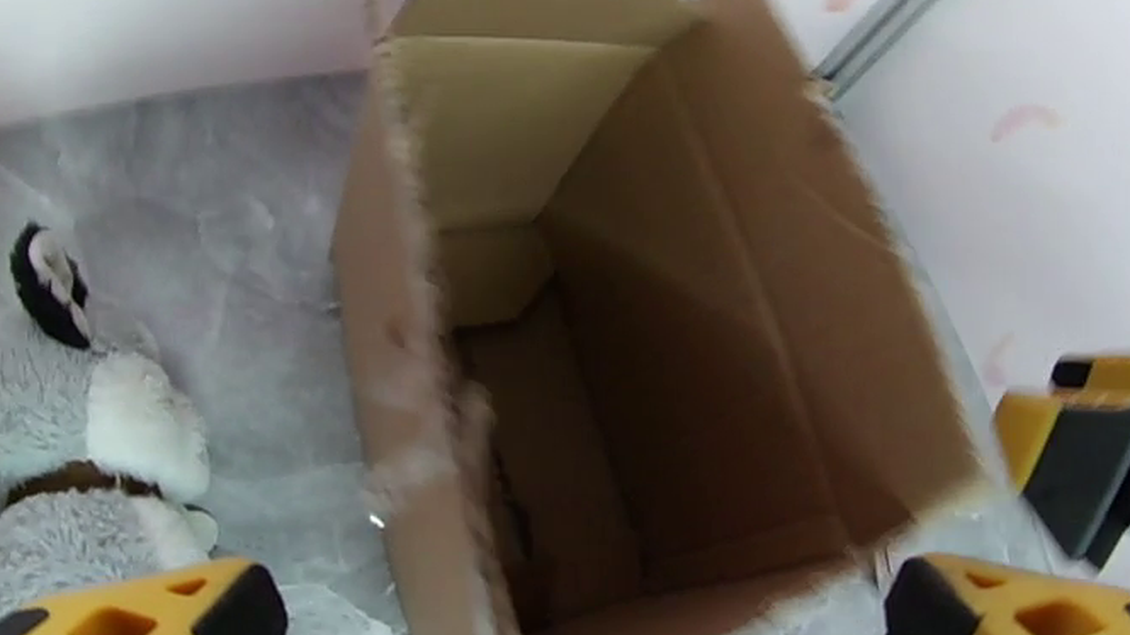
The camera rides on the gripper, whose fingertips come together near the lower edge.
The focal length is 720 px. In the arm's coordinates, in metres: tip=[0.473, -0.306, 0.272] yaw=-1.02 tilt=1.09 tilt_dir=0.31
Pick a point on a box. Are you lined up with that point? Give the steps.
Box: pixel (745, 284)
Where the gripper would land if lowered straight down: (362, 626)
Error right in the picture ≈ 0.114 m
Error up in the picture ≈ 0.134 m
Picture right, in the arm's axes = (cos(yaw), sin(yaw)) = (cos(-1.02), sin(-1.02)) = (0.523, -0.852)
Picture up, in the arm's axes = (-sin(yaw), cos(yaw)) = (0.852, 0.523)
Move = error right × picture right + error up × picture up = 0.114 × (0.523, -0.852) + 0.134 × (0.852, 0.523) = (0.174, -0.027) m
Target = tip + move = (0.473, -0.306) + (0.174, -0.027) = (0.647, -0.333) m
Distance to move = √(0.174² + (-0.027)²) = 0.176 m
Lined up (within 0.02 m)? 0.176 ≥ 0.02, so no
